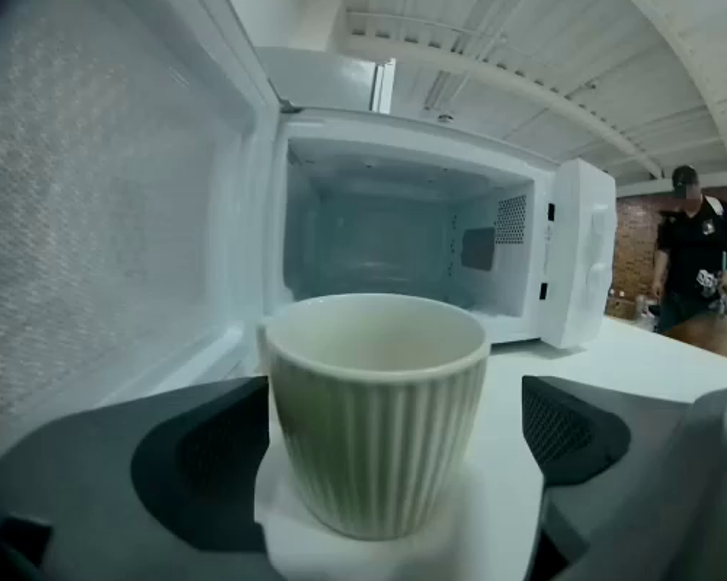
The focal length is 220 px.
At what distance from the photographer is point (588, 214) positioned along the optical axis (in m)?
0.162

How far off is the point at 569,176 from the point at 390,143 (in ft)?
0.712

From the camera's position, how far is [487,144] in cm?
18.1

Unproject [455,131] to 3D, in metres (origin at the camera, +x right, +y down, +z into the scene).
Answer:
(0.089, -0.163, 0.177)

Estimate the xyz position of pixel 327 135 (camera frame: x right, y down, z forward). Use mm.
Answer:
(-39, -145, 181)

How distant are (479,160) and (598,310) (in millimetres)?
247

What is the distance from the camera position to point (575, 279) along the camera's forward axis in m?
0.178

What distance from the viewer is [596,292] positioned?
18.0 centimetres

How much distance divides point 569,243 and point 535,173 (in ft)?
0.307

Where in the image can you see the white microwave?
[374,228]

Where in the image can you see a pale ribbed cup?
(374, 408)

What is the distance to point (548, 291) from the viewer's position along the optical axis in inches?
8.35

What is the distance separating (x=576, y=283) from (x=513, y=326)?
0.091 meters

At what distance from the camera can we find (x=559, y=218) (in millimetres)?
190

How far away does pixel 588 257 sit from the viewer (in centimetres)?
17.2

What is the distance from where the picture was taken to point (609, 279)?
0.175 meters
